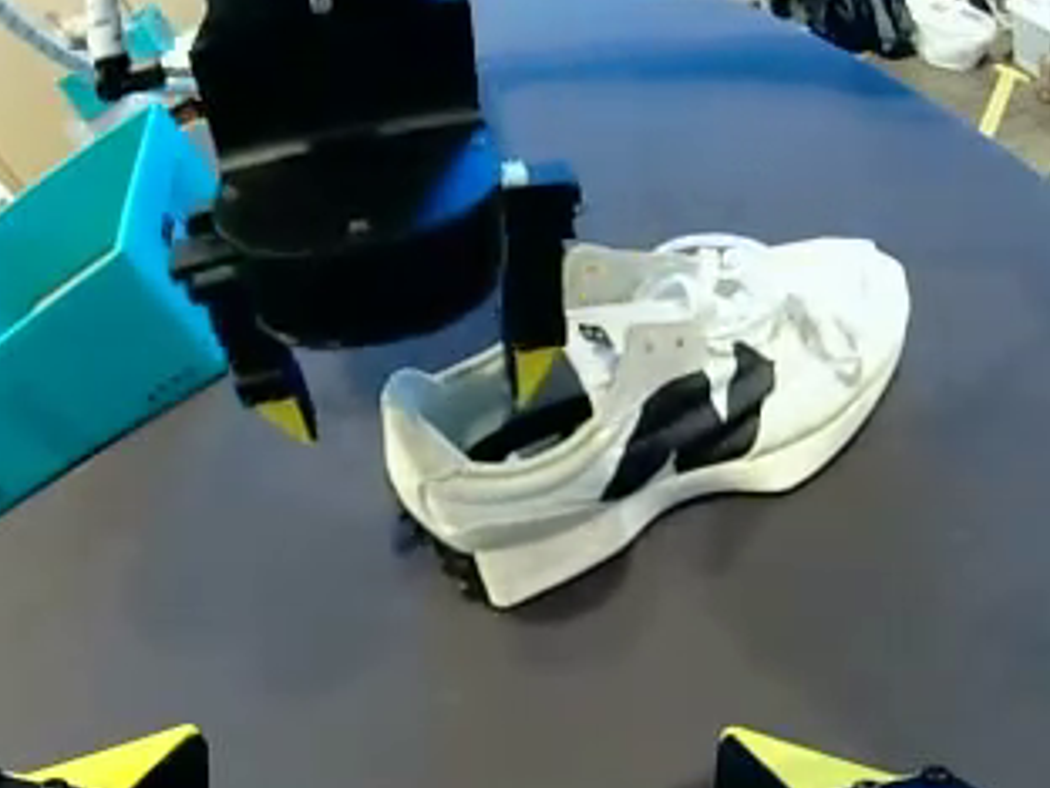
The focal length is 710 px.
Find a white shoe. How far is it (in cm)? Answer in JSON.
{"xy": [728, 355], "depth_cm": 29.0}
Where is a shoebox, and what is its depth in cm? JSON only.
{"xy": [62, 335], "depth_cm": 45.9}
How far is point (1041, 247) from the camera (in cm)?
34.6
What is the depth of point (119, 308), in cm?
46.5
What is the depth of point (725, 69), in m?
0.567
